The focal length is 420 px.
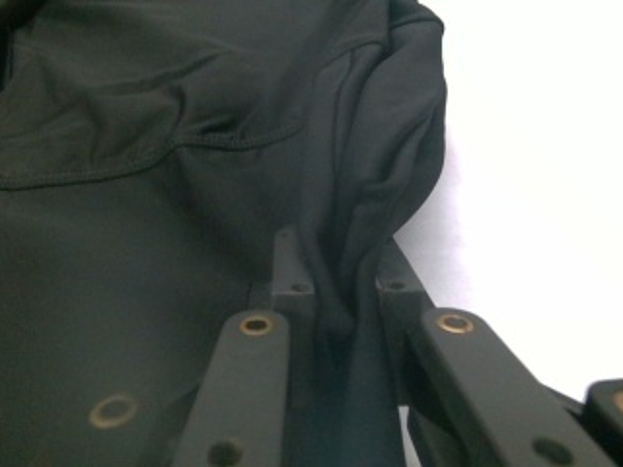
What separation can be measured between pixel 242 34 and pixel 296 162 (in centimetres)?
8.2

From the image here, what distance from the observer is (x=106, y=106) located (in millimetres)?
178

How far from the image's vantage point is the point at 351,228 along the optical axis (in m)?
0.093

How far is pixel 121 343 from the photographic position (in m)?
0.127

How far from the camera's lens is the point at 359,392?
0.271 ft

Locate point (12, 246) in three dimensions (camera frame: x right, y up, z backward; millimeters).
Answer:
(-110, -5, -150)

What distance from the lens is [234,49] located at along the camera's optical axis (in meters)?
0.185

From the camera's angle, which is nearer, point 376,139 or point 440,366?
point 440,366

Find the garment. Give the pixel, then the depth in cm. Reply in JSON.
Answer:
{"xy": [121, 195], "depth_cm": 15.9}

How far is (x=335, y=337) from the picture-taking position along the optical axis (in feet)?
0.280

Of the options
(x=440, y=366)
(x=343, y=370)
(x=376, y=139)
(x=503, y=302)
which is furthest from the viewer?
(x=503, y=302)

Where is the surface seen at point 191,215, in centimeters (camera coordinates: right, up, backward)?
(-4.4, 0.7, -15.3)

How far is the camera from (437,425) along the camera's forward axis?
0.226 ft

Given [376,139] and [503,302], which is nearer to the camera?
[376,139]

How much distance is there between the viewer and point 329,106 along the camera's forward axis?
13.2 centimetres

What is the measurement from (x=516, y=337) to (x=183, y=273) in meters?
0.110

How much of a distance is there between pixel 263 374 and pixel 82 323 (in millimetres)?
99

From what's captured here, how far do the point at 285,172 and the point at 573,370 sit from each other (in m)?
0.109
